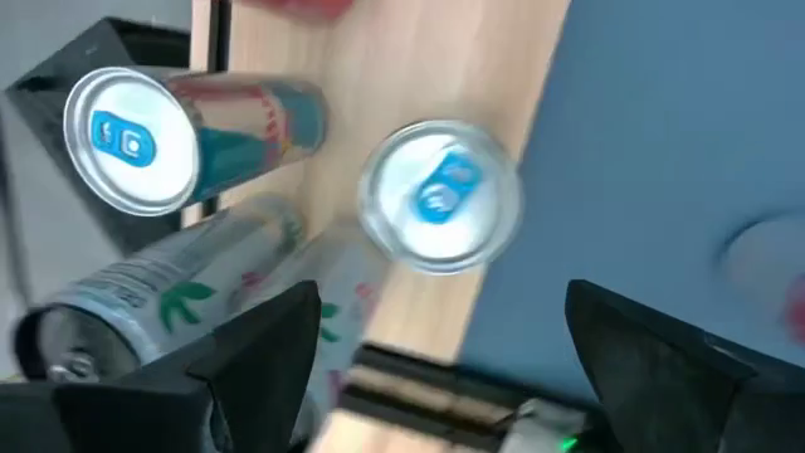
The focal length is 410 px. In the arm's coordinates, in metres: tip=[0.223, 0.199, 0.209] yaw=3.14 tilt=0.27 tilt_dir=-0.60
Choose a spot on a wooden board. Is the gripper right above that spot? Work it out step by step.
Wooden board: at (418, 58)
Going straight down, the gripper lands at: (480, 205)
Gap right in the picture ≈ -0.036 m
Gap up in the picture ≈ 0.093 m
Picture right, in the arm's axes = (cos(yaw), sin(yaw)) = (cos(3.14), sin(3.14)) = (-1.000, 0.002)
Picture up, in the arm's axes = (-sin(yaw), cos(yaw)) = (-0.002, -1.000)
Move = gap right * picture right + gap up * picture up = -0.036 * (-1.000, 0.002) + 0.093 * (-0.002, -1.000) = (0.036, -0.093) m
Target = tip + move = (0.223, 0.199) + (0.036, -0.093) = (0.259, 0.106) m
Length of the move = sqrt(0.036^2 + (-0.093)^2) = 0.100 m
Lined up (within 0.02 m)? 0.100 >= 0.02, so no
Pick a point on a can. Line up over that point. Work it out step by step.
Can: at (174, 134)
Going straight down, the gripper lands at: (480, 205)
Gap right in the picture ≈ -0.091 m
Gap up in the picture ≈ 0.046 m
Picture right, in the arm's axes = (cos(yaw), sin(yaw)) = (cos(3.14), sin(3.14)) = (-1.000, 0.002)
Picture up, in the arm's axes = (-sin(yaw), cos(yaw)) = (-0.002, -1.000)
Move = gap right * picture right + gap up * picture up = -0.091 * (-1.000, 0.002) + 0.046 * (-0.002, -1.000) = (0.091, -0.046) m
Target = tip + move = (0.223, 0.199) + (0.091, -0.046) = (0.314, 0.153) m
Length of the move = sqrt(0.091^2 + (-0.046)^2) = 0.102 m
Lined up before the move (within 0.02 m)? 0.102 >= 0.02, so no
